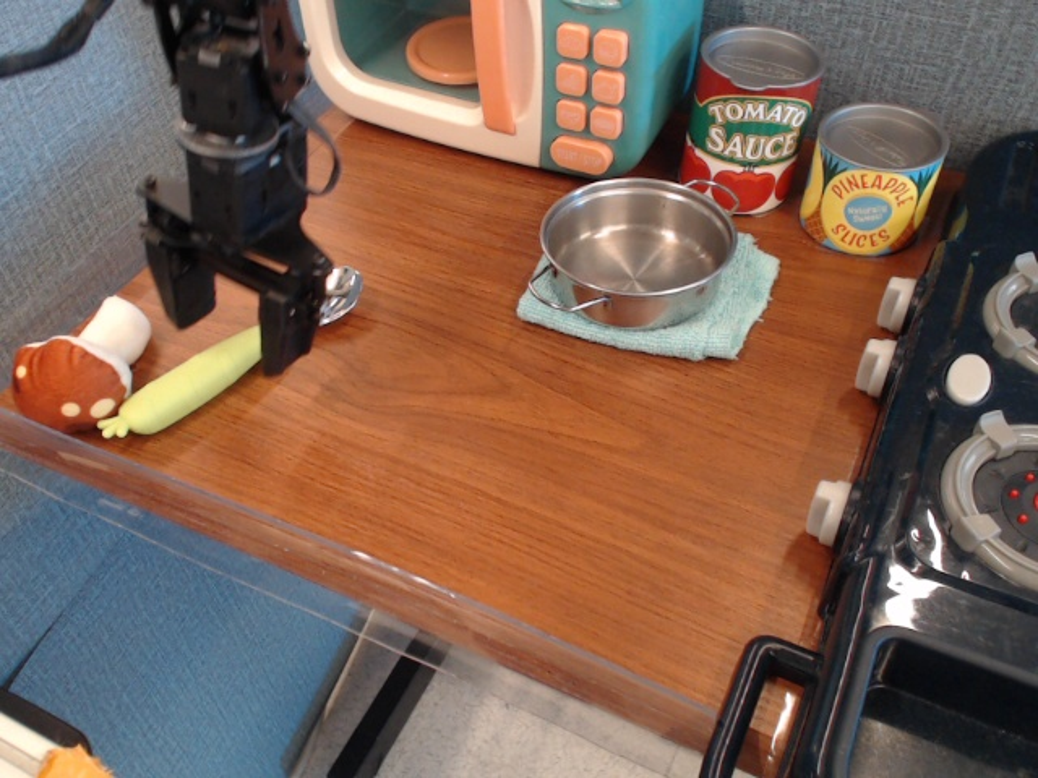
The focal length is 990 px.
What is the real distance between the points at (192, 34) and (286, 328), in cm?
12.4
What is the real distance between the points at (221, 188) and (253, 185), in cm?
1.3
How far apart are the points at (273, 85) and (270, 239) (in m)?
0.070
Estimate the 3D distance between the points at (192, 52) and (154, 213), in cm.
10.0
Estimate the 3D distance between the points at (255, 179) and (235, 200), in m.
0.012
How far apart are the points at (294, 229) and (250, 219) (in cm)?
2.2
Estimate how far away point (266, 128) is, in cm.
40.5
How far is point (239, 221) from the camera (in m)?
0.412
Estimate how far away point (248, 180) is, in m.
0.405
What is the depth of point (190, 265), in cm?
46.0
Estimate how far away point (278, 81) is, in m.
0.384
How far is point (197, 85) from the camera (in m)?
0.379
